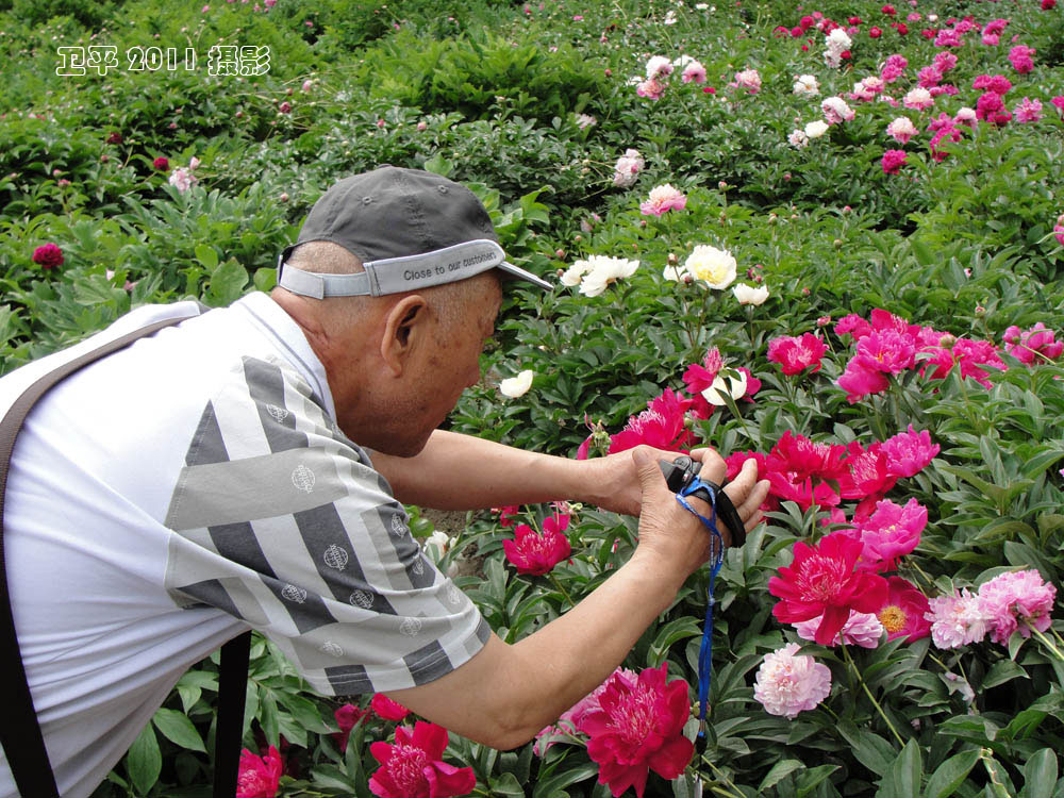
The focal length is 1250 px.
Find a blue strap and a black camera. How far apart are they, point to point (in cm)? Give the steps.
Blue strap: at (714, 570), depth ≈ 108.0 cm
Black camera: at (701, 491), depth ≈ 107.0 cm
Gap in the image plane ≈ 7.1 cm
Depth gap = 108.0 − 107.0 = 1.0 cm
Straight-line distance = √(gap in the image plane² + depth gap²) = √(7.1² + 1.0²) = 7.2 cm
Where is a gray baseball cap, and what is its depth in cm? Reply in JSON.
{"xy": [398, 236], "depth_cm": 103.6}
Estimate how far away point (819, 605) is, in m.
0.98
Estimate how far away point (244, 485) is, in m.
0.92
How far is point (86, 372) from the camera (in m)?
0.99
